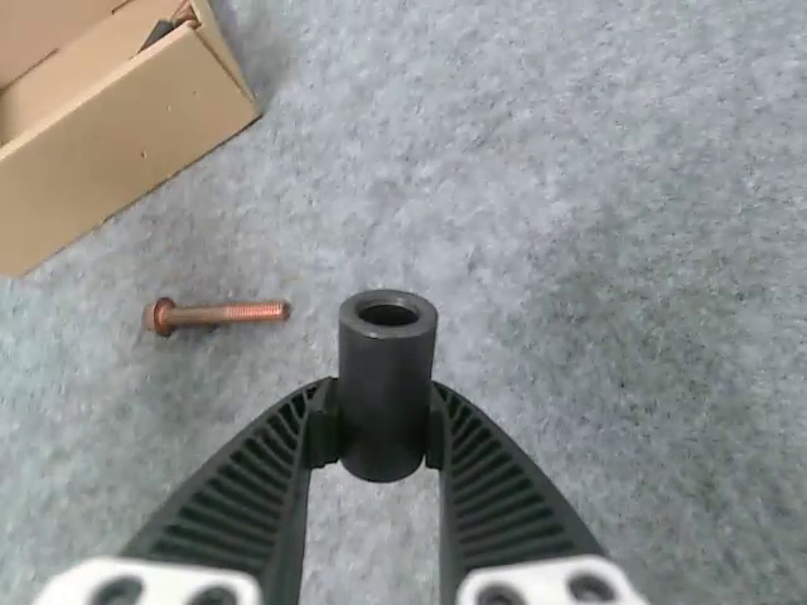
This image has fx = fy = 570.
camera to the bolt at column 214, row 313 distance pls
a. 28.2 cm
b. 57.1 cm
a
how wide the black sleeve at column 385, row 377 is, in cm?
2.0 cm
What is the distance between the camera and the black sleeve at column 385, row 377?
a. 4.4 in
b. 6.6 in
a
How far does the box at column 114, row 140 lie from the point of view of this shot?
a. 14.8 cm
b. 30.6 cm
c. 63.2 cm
b
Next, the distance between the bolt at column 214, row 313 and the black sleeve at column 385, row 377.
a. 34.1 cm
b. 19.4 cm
b
